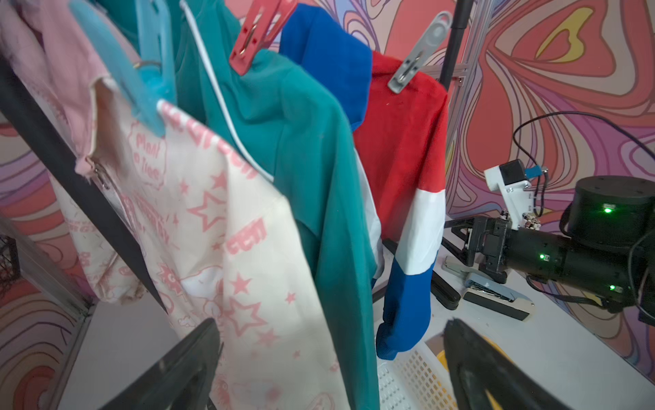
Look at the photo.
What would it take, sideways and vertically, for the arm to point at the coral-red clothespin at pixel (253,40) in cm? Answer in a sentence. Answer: Shift it 4.4 cm left and 10.6 cm up.
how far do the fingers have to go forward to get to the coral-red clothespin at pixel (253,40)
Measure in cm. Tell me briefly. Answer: Around 9.6 cm forward.
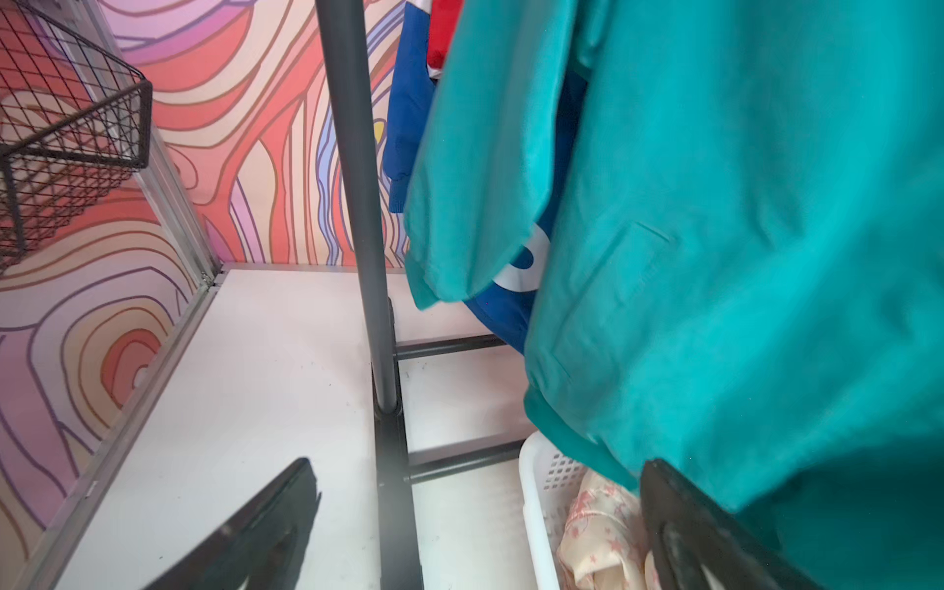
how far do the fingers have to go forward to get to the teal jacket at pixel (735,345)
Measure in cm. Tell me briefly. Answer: Around 6.9 cm forward.
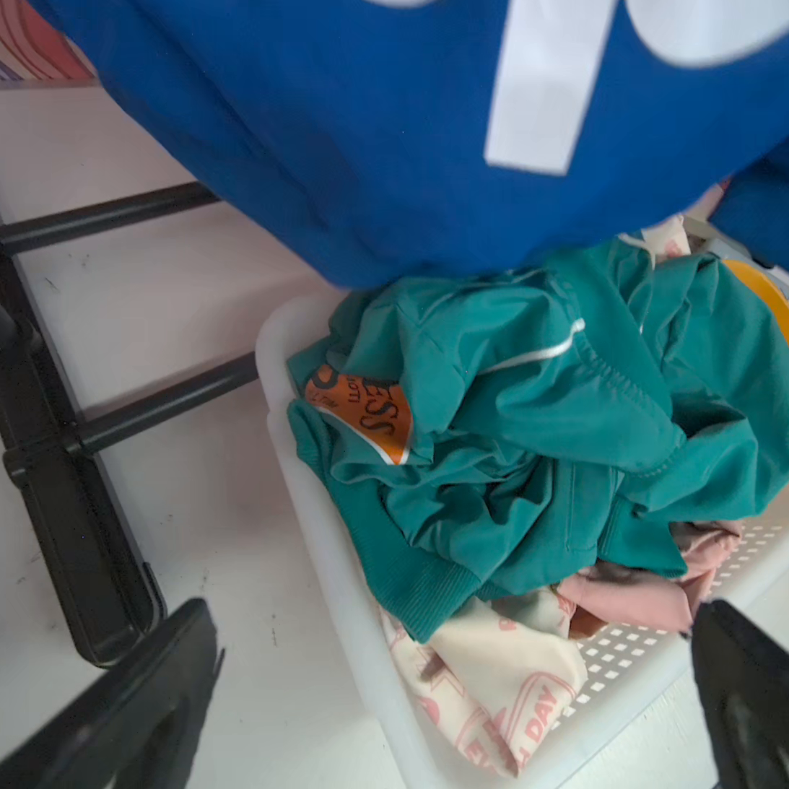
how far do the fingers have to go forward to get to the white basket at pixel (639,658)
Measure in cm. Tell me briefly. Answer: Around 9.6 cm forward.
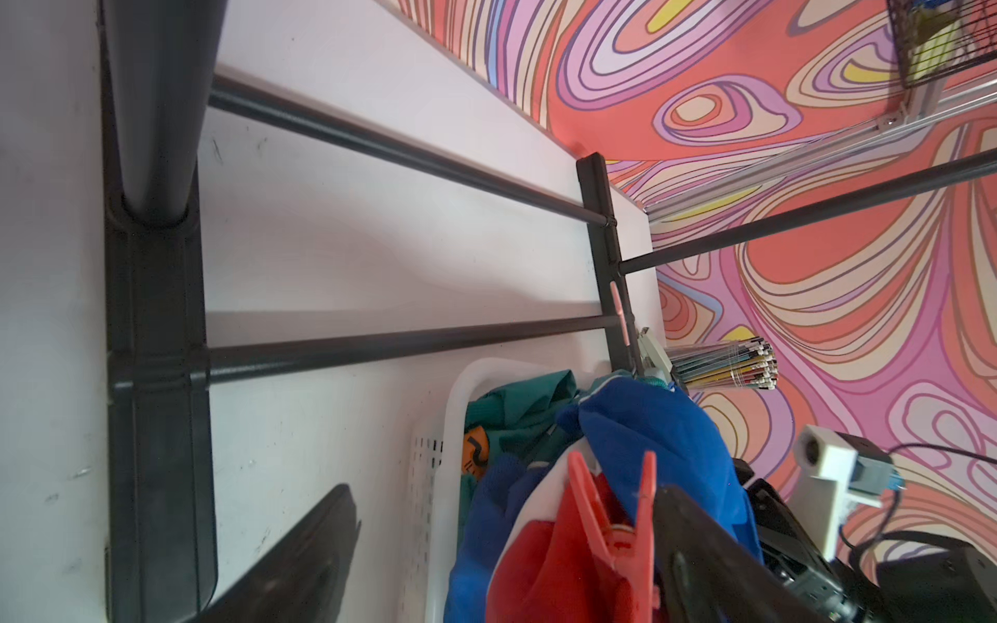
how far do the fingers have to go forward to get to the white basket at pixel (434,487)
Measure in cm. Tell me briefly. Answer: Around 6.7 cm forward.
